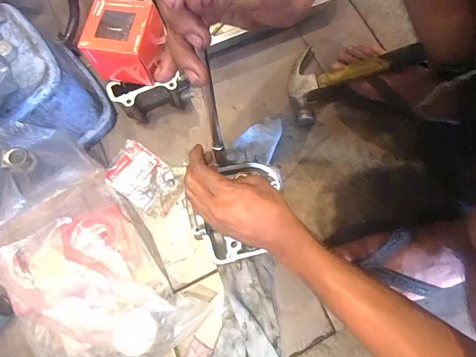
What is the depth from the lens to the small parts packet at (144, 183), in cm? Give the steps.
Opposite edges: (114, 162), (178, 199)
Real size across the line of sight ≈ 11.4 cm
Size in the image = √((178 - 114)² + (199 - 162)²) = 74 px
Focal length ≈ 320 px
Distance = focal length × real size / size in the image = 320 × 11.4 / 74 = 49.3 cm
